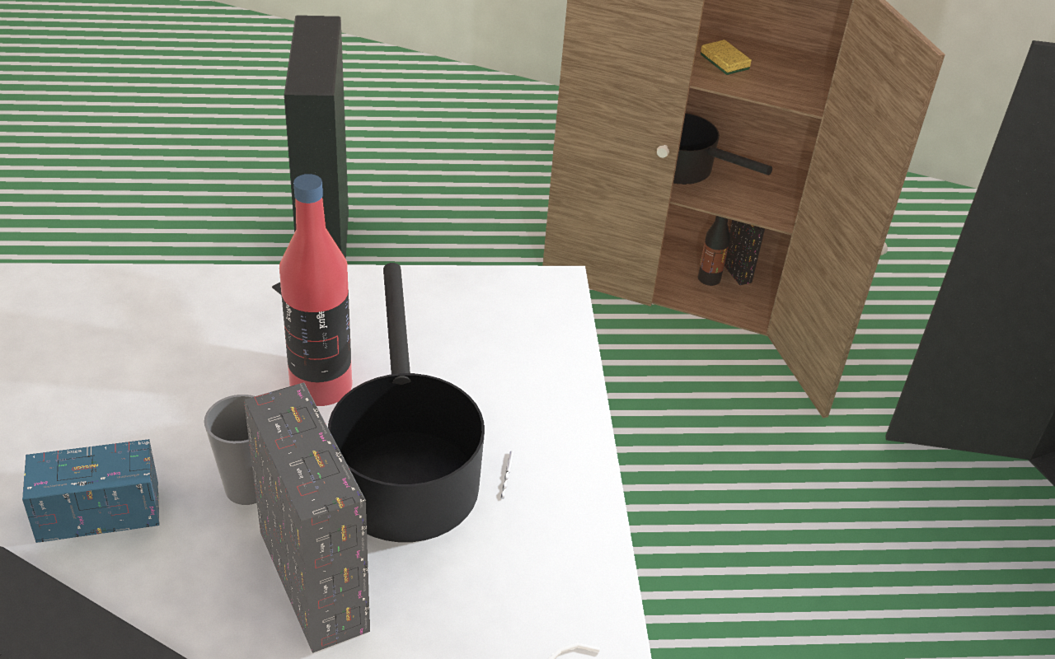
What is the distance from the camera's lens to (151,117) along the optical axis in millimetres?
3570

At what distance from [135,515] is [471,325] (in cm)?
49.9

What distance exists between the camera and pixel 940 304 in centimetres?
250.7

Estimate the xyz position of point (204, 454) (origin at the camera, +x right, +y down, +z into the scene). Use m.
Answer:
(-0.371, 0.144, 1.417)

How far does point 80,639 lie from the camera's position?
1211mm

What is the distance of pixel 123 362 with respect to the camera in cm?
152.1

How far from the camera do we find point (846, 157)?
8.360 ft

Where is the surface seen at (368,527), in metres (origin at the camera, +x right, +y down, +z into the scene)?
(-0.173, 0.215, 1.337)

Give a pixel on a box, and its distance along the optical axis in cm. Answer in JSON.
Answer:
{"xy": [91, 490], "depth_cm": 127.6}

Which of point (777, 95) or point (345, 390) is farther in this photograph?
point (777, 95)

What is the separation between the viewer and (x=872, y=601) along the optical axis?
2.441 meters

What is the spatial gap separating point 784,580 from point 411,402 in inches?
50.93

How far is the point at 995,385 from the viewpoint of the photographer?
103.53 inches

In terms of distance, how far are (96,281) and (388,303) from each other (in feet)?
1.439

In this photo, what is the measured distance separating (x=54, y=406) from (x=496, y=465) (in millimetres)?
528

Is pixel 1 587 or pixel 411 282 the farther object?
pixel 411 282

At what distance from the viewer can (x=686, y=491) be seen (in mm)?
2627

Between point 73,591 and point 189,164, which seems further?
point 189,164
